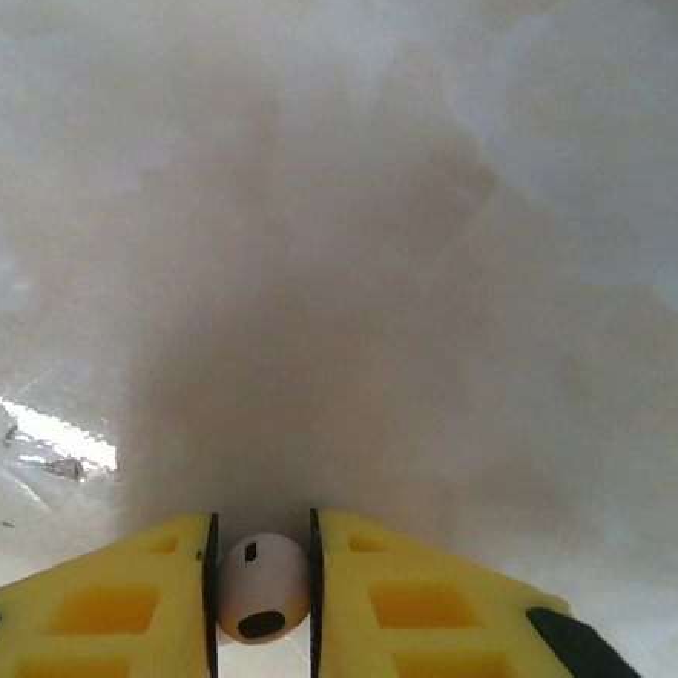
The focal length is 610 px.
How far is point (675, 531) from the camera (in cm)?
9.2
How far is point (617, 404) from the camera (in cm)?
8.8
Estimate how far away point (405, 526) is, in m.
0.093
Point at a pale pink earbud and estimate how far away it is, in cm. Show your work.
Pixel: (263, 586)
Edge pixels: (263, 533), (263, 641)
Size in the image = 641 - 533 = 108 px
Actual size: about 1.5 cm
Distance from the camera = focal length * actual size / size in the image = 610 * 1.5 / 108 = 8.5 cm
